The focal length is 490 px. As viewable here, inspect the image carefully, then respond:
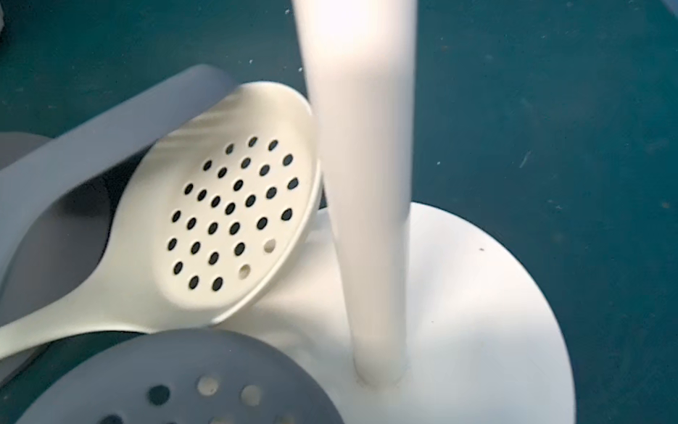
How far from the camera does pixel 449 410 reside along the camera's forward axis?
0.170m

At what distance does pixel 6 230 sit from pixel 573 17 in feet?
1.089

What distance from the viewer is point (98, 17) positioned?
327 mm

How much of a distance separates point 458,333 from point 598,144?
13.6 centimetres

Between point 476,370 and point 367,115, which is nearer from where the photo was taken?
point 367,115

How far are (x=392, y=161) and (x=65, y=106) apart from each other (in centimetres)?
24.0

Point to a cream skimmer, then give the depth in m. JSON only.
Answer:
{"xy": [236, 217], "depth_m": 0.195}

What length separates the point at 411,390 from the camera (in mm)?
174

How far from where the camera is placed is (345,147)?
9.9 cm

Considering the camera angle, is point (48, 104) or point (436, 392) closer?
point (436, 392)

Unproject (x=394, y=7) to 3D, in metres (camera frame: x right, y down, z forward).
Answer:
(0.009, -0.031, 0.077)

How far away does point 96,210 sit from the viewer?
0.232 m

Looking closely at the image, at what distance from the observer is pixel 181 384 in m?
0.144

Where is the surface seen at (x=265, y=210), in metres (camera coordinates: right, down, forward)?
(-0.027, -0.001, 0.190)

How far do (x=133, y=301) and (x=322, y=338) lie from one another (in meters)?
0.073

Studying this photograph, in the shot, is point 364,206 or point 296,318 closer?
point 364,206

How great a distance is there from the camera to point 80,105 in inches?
10.99

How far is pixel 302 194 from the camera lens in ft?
0.602
